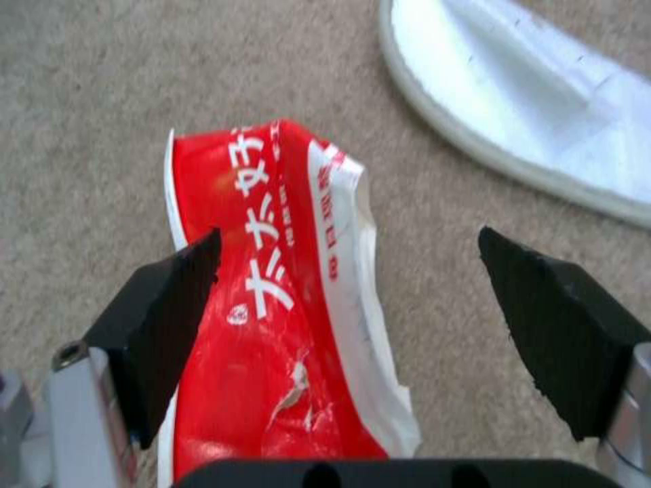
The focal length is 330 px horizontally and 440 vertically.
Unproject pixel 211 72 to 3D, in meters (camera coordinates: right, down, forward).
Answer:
(-0.070, -0.081, 0.202)

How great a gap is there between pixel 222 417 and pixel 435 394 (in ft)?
0.315

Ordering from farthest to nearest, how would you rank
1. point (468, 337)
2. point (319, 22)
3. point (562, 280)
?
point (319, 22)
point (468, 337)
point (562, 280)

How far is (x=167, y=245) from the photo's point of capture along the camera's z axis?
0.170m

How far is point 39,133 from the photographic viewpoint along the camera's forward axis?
186mm

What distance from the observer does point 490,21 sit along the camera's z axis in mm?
188

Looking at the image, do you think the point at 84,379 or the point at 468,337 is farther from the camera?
the point at 468,337

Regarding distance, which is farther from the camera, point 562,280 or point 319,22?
point 319,22

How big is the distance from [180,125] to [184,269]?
0.386 feet

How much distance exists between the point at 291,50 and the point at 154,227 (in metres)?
0.116

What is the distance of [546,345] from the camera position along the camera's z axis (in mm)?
92

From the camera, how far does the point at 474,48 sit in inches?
7.39

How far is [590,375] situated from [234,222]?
5.40 inches

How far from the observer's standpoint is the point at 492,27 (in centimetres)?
18.8

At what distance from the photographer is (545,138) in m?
0.183

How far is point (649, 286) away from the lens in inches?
6.80

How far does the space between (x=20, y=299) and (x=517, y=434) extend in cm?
24.2

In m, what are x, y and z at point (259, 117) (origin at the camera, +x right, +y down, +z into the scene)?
(-0.039, -0.057, 0.193)

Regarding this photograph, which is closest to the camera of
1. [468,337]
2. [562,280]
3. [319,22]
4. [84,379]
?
[84,379]

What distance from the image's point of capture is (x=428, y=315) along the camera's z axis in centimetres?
16.4

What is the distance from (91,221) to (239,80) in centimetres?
10.1

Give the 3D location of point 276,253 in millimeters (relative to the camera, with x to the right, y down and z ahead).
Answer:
(-23, 2, 153)

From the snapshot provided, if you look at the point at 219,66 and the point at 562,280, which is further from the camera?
the point at 219,66
